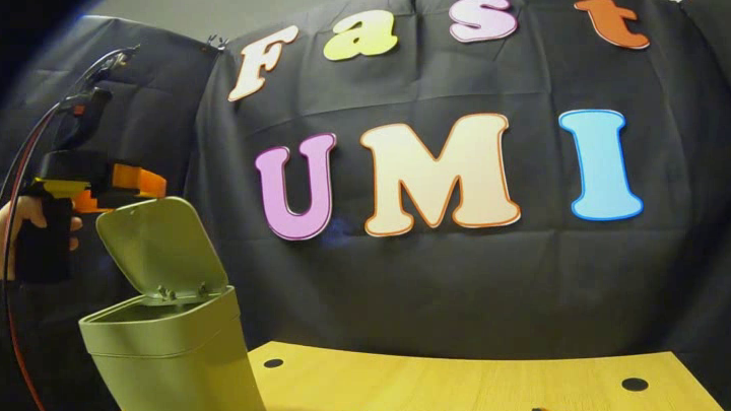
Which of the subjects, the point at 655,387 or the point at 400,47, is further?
the point at 400,47

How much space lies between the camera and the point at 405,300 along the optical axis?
70.2 cm

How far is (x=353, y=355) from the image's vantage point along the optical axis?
0.686 metres

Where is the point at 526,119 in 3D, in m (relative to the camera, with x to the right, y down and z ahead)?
(0.320, -0.229, 0.641)

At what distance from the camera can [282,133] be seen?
94.3 cm

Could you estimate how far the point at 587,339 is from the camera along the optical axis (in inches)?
20.07

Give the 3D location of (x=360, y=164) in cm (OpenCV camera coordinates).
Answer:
(-1.3, -11.2, 80.5)

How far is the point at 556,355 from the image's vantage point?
0.534 meters

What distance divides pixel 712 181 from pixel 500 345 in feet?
2.093

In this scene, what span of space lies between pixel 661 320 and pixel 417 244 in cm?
56.3

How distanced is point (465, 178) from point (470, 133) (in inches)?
4.60

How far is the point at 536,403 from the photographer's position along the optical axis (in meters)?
0.365

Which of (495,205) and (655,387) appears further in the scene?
(495,205)

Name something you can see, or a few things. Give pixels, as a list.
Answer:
- lid (161, 247)

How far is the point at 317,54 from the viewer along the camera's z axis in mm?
964

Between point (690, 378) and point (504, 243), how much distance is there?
0.477m

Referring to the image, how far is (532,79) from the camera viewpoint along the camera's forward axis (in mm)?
655

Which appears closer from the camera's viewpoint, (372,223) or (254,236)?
(372,223)
